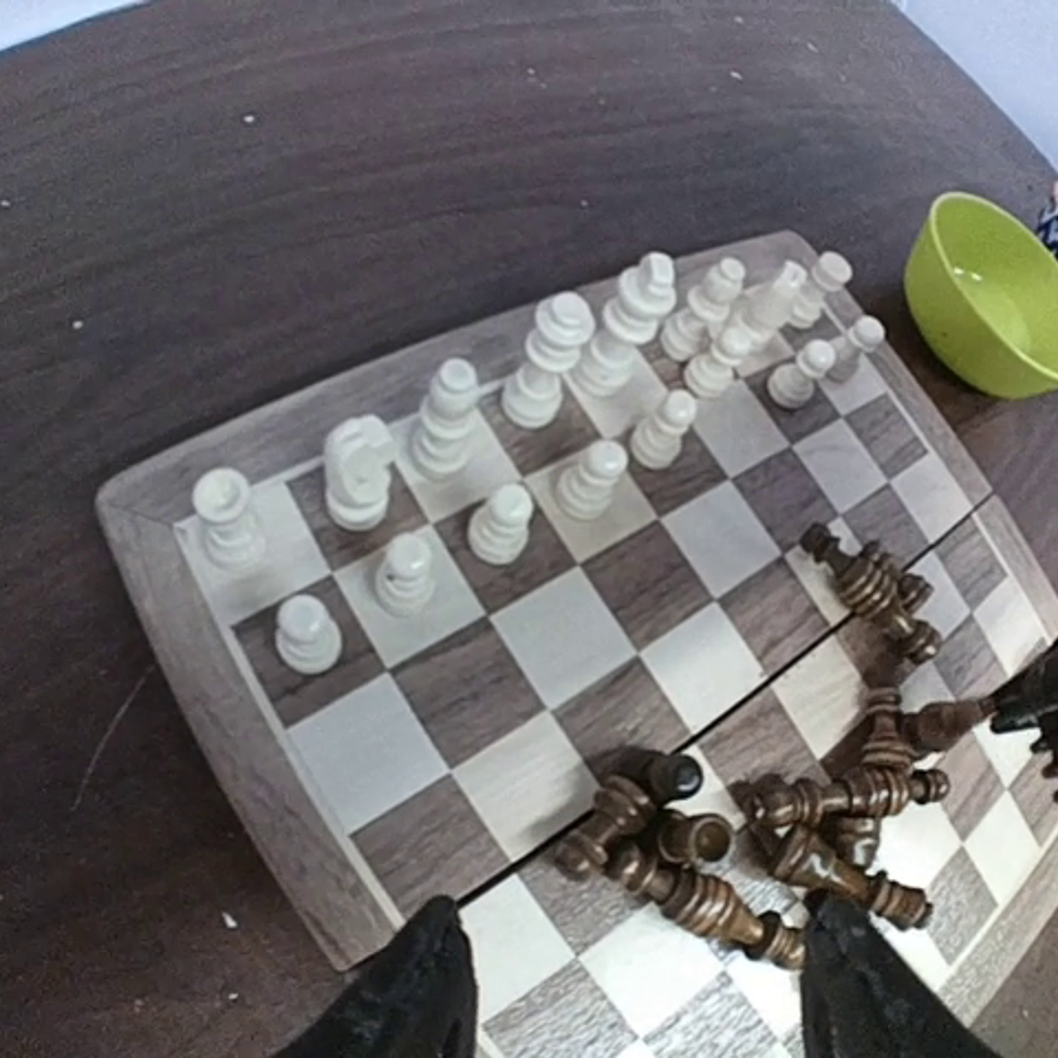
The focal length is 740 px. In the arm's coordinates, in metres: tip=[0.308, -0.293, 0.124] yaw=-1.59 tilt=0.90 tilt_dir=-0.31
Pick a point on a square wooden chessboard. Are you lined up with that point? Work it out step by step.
Square wooden chessboard: at (415, 772)
Where the gripper would land if it went straight down: (517, 900)
Offset right in the picture ≈ -0.028 m
Offset up in the picture ≈ 0.030 m
Picture right, in the arm's axes = (cos(yaw), sin(yaw)) = (cos(-1.59), sin(-1.59)) = (-0.019, -1.000)
Picture up, in the arm's axes = (-sin(yaw), cos(yaw)) = (1.000, -0.019)
Move = offset right × picture right + offset up × picture up = -0.028 × (-0.019, -1.000) + 0.030 × (1.000, -0.019) = (0.031, 0.027) m
Target = tip + move = (0.308, -0.293) + (0.031, 0.027) = (0.339, -0.266) m
Length of the move = √(0.031² + 0.027²) = 0.041 m
Lined up (within 0.02 m)? 0.041 ≥ 0.02, so no
